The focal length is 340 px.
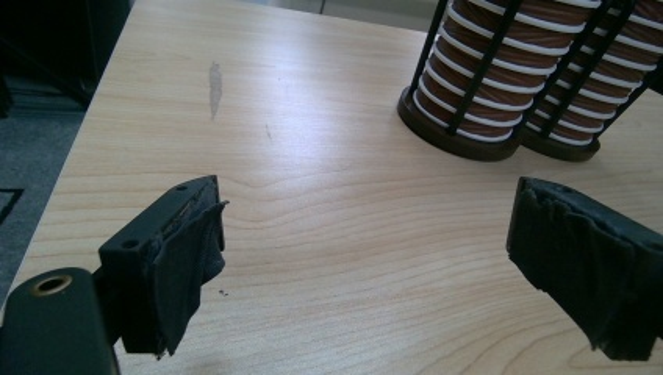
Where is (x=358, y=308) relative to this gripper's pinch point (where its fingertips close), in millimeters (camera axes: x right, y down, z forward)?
(2, 44, 32)

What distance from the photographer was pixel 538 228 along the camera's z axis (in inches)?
3.31

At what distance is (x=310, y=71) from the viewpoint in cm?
32.4

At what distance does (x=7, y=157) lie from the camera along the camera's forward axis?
102.3 cm

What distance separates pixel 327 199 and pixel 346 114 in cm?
10.4

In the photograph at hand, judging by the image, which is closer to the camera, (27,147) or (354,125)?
(354,125)

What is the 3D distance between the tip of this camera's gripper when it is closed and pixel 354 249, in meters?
0.061

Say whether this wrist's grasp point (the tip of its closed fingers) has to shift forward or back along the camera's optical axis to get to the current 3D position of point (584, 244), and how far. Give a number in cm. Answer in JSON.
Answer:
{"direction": "back", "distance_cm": 4.2}

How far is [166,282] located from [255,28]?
0.370 metres

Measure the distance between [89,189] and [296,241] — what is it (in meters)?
0.102

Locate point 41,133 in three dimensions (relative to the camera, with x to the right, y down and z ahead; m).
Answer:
(-0.972, -0.182, 1.127)

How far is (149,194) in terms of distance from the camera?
0.167m

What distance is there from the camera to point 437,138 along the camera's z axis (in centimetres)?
26.2

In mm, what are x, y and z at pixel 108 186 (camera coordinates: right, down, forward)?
(-109, -1, 165)

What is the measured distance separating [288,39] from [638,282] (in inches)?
14.72

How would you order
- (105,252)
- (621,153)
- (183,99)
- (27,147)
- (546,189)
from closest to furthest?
(105,252)
(546,189)
(183,99)
(621,153)
(27,147)

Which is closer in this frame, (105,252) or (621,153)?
(105,252)

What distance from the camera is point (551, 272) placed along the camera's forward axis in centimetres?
8.2

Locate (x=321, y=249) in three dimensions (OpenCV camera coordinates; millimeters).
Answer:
(-5, 30, 166)

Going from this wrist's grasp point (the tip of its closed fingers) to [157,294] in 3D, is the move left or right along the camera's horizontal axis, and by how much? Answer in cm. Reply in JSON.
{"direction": "left", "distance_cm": 4.3}

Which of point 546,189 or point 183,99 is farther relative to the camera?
point 183,99

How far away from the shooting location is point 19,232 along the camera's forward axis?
2.789 ft

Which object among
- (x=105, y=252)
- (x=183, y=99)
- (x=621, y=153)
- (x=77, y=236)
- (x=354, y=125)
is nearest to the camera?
(x=105, y=252)

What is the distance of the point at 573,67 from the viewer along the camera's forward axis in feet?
0.871

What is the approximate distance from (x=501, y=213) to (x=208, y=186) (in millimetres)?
193

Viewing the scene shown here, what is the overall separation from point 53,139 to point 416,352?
1.393m

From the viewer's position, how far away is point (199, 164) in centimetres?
19.2
